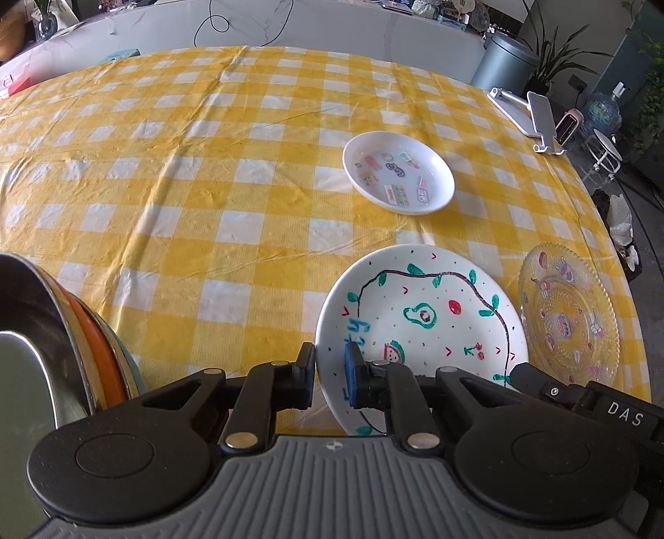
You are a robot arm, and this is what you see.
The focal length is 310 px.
real distance the small white bowl at (398, 172) to the yellow checked tabletop at (186, 199)	6.8 inches
which farther the small white bowl at (398, 172) vs the painted white plate at (423, 327)	the small white bowl
the yellow checked tabletop at (186, 199) depth	8.2 inches
which farther point (156, 256) vs point (540, 485)	point (156, 256)
depth reading for point (490, 139)	12.7 inches
